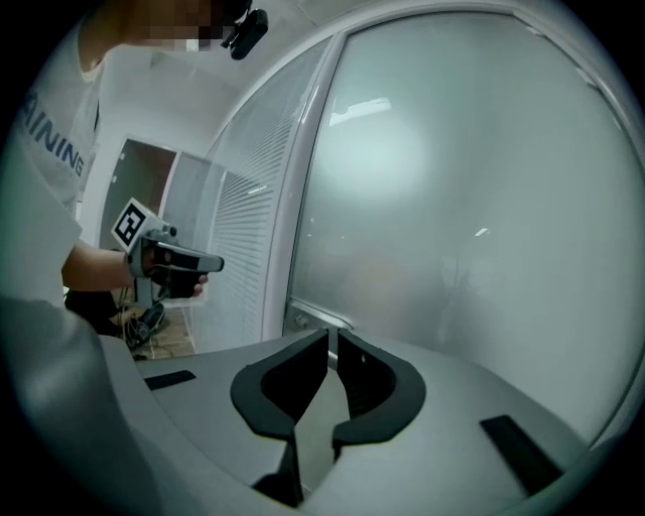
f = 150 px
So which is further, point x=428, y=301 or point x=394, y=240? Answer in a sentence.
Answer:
That would be point x=394, y=240.
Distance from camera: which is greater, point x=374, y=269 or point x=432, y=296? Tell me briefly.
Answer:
Probably point x=374, y=269.
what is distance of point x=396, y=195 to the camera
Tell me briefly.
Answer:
Somewhere near 9.2 in.
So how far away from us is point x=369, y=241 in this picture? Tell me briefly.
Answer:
About 10.0 in from the camera.
